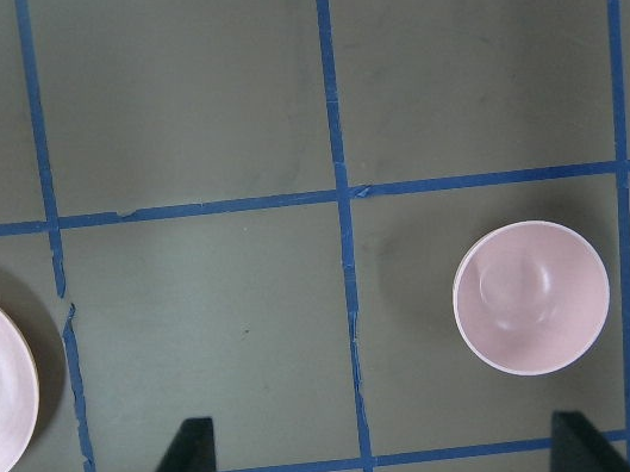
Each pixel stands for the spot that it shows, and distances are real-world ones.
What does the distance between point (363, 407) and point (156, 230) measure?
9.13 inches

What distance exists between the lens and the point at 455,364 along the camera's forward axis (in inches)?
18.70

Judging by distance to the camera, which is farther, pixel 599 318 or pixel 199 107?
pixel 199 107

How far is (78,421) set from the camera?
48.7 cm

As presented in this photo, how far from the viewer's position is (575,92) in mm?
441

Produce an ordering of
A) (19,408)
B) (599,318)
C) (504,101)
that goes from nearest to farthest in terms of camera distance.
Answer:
(599,318)
(504,101)
(19,408)

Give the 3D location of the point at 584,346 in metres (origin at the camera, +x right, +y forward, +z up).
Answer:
(0.207, 0.418, -0.085)

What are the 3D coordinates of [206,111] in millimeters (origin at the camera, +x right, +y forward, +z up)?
(-88, 451, 101)

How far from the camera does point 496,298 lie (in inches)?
18.17

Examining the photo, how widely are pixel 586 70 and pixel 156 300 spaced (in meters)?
0.402

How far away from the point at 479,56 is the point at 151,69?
0.264m

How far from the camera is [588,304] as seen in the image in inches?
16.69

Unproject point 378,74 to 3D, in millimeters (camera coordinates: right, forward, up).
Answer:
(51, 444, 131)

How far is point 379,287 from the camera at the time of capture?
46.7 cm

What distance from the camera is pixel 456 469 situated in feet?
1.596

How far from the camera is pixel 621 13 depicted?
17.01 inches

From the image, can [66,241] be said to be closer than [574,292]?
No

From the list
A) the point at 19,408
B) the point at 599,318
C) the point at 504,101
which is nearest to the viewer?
the point at 599,318

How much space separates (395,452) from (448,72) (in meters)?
0.327

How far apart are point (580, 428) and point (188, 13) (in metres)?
0.416

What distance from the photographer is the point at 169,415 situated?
48.5cm

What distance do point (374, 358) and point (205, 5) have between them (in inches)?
12.65

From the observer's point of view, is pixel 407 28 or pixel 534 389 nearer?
pixel 407 28
